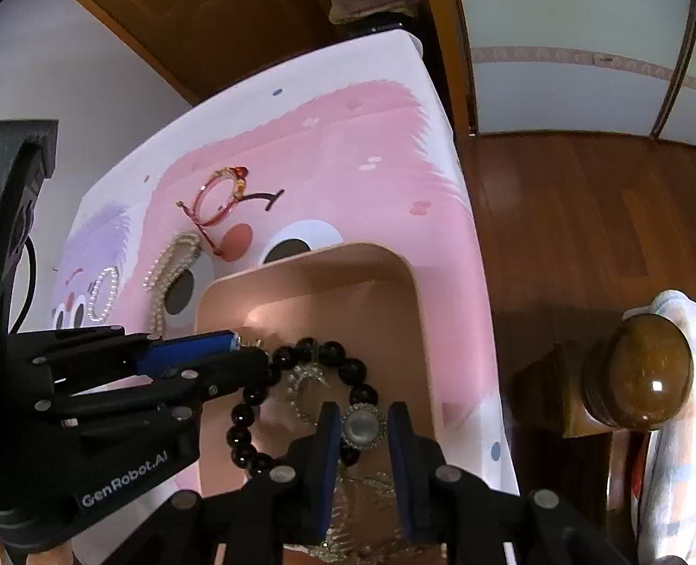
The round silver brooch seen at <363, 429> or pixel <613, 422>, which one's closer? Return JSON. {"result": "round silver brooch seen at <363, 429>"}
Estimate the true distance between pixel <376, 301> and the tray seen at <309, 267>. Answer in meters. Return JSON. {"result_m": 0.044}
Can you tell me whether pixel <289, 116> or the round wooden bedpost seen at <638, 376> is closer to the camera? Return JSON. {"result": "round wooden bedpost seen at <638, 376>"}
